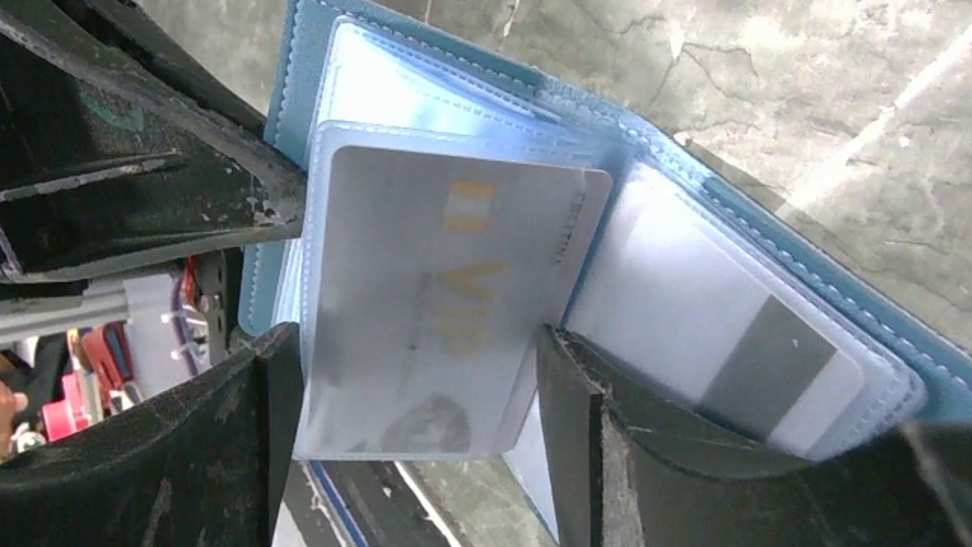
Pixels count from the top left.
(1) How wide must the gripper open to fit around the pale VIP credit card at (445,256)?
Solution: The width across the pale VIP credit card at (445,256) works out to 2.0 inches.
